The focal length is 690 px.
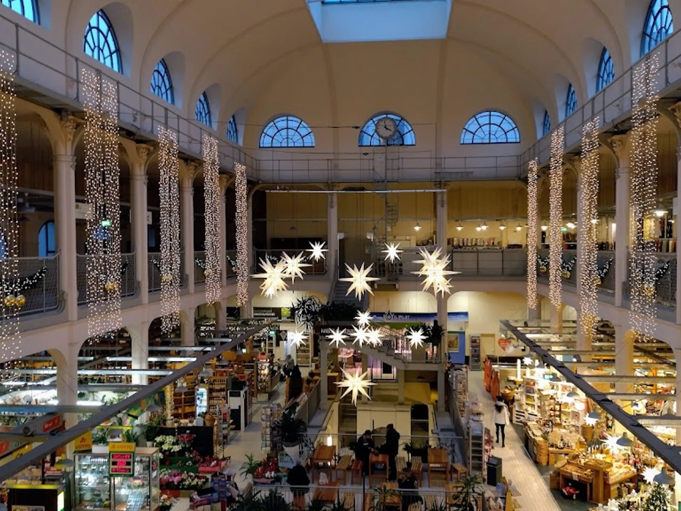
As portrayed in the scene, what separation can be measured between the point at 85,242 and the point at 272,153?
37.3ft

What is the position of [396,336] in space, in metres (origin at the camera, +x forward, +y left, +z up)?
(19.40, -1.58, -2.28)

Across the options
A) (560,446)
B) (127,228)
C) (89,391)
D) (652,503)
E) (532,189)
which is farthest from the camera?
(127,228)

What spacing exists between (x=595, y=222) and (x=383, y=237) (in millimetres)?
9484

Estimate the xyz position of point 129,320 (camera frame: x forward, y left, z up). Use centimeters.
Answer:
(1493, 452, -139)

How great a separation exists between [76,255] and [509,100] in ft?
57.5

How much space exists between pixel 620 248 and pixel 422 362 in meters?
7.59

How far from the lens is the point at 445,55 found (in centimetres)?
2344

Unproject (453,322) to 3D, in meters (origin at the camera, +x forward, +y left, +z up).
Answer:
(27.64, -4.52, -2.66)

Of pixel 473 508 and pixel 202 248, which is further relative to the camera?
pixel 202 248

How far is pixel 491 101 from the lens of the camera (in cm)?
2527

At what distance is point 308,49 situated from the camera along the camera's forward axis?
77.1 ft

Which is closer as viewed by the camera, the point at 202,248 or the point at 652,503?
the point at 652,503

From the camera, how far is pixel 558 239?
17.3m

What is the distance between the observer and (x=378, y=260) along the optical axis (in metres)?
24.1

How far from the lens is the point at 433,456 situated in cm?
1408

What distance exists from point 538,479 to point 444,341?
402 inches

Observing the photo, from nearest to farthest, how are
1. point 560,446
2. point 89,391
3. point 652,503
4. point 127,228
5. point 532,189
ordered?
point 652,503 < point 89,391 < point 560,446 < point 532,189 < point 127,228

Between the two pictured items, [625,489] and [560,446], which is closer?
[625,489]

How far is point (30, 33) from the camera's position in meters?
10.8

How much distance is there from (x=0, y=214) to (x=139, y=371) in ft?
21.8

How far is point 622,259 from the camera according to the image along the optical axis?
1408 centimetres

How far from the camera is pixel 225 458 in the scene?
15217 millimetres
